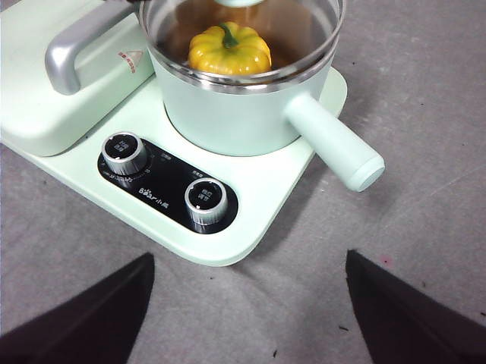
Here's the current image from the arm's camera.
(1) Is the robot's tool lined up with the pumpkin, allowing 1.3 inches of error? Answer yes or no.
Solution: no
(2) How far does the TCP still need to travel forward to reach the level of the pumpkin? Use inches. No need to be exact. Say it as you would aloud.
Solution: nine inches
